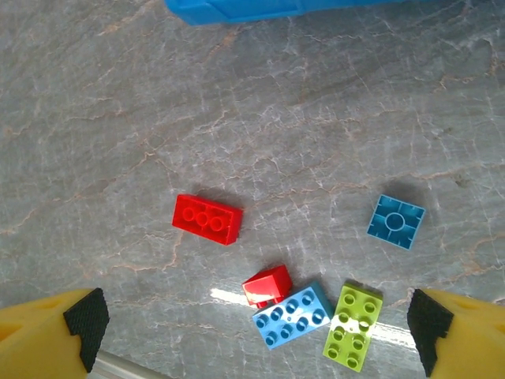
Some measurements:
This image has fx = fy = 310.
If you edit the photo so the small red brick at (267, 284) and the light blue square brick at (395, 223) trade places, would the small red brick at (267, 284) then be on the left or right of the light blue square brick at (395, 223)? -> right
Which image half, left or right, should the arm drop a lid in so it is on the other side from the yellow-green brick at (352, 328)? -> left
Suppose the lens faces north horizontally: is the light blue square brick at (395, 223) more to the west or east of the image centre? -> east
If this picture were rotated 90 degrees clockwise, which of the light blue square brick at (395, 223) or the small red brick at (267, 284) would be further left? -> the small red brick
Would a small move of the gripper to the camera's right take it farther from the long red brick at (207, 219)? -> yes
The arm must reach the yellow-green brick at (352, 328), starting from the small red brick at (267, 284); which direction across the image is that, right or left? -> right
